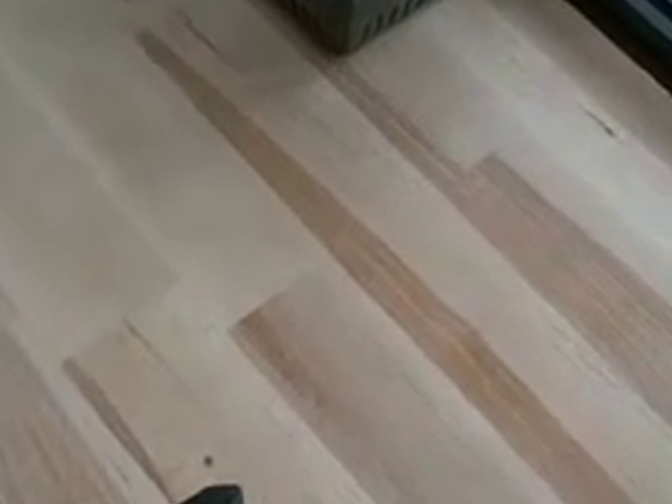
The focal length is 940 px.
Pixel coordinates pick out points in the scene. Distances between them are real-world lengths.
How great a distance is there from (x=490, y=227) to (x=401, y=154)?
0.041 metres

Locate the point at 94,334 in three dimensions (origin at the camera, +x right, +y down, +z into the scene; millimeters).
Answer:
(-75, 26, 297)

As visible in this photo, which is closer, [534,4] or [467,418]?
[467,418]

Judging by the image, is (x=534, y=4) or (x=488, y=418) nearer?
(x=488, y=418)

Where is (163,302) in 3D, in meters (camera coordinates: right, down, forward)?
(-0.054, 0.017, 0.303)

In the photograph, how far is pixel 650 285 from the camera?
12.26 inches

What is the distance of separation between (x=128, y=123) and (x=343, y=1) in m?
0.085

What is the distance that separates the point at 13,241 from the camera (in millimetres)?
312

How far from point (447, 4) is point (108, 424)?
200mm

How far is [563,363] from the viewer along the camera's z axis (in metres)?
0.297

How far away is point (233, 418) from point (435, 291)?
0.078 metres

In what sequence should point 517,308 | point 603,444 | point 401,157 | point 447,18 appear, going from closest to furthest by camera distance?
1. point 603,444
2. point 517,308
3. point 401,157
4. point 447,18

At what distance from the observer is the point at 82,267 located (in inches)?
12.12

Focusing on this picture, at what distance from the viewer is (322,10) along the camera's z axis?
33.3 centimetres

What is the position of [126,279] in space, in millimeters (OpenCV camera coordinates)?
(-67, 10, 306)

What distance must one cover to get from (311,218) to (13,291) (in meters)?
0.098

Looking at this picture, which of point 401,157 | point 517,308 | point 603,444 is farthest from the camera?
point 401,157

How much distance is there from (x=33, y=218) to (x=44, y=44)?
7.1cm

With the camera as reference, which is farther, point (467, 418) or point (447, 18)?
point (447, 18)

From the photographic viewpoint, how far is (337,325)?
30.1cm

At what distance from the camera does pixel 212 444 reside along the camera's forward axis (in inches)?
11.07

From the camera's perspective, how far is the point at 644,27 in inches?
13.58

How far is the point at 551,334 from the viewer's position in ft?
0.990
